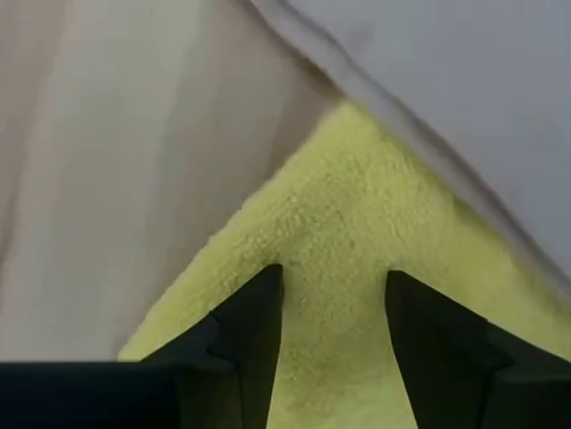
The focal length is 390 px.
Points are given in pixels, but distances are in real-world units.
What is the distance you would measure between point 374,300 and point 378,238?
0.02 m

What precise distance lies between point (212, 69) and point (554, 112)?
0.11 metres

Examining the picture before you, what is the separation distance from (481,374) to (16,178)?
14.0 cm

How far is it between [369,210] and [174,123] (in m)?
0.07

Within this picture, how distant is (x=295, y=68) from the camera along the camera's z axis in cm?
11.7

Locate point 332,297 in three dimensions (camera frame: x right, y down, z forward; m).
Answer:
(0.014, 0.024, 0.110)

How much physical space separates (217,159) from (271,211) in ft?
0.10

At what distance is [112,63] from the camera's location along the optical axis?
0.397ft

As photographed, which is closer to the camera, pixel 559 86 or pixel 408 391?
pixel 408 391

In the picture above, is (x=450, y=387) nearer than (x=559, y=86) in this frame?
Yes

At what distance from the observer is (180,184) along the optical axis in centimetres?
12.3

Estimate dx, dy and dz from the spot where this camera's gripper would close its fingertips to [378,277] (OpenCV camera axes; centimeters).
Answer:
(1.3, -0.1, 0.1)

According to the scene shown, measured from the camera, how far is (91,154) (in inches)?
4.87

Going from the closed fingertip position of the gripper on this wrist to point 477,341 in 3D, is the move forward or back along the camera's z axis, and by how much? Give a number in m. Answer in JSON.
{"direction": "back", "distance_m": 0.044}

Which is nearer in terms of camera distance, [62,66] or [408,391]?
[408,391]

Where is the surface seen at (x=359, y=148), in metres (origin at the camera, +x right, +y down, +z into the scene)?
(0.020, -0.018, 0.105)

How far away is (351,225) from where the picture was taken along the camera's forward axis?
0.351 feet

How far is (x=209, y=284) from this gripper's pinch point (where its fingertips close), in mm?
36

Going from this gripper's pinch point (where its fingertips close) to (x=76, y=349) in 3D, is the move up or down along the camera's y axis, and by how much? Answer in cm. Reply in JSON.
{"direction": "down", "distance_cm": 2.6}

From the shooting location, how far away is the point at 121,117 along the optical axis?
12.2cm

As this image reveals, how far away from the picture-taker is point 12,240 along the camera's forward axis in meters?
0.13

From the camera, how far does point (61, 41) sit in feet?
0.40

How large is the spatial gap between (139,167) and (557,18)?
5.33 inches

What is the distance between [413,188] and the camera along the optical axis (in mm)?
107

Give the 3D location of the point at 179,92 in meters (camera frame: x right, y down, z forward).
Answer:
(-0.033, -0.038, 0.120)
